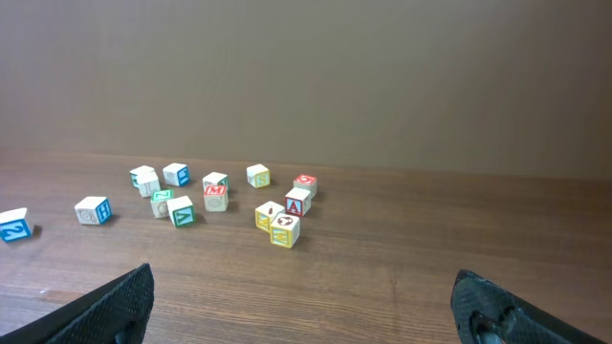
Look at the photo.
Suppose the ball-marked cube @ 285,224 and the football-marked cube @ 94,213 trade spots. Would the ball-marked cube @ 285,224 then be the one farther left in the image? Yes.
The gripper is over the ball-marked cube @ 285,224 and must go to the football-marked cube @ 94,213. Which way across the image should it move, left or right? Left.
